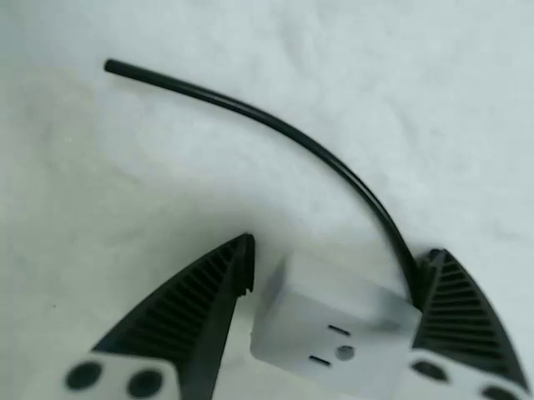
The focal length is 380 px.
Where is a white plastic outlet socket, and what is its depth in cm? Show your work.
Position in the image: (330, 327)
Edges: (315, 381), (356, 273)
Span in pixels = √((356 - 315)² + (381 - 273)²) = 116 px
Physical span ≈ 3.4 cm
Distance = focal length × physical span / span in pixels = 380 × 3.4 / 116 = 11.1 cm
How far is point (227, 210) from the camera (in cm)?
11.9
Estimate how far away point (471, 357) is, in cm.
7.8
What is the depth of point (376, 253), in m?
0.121
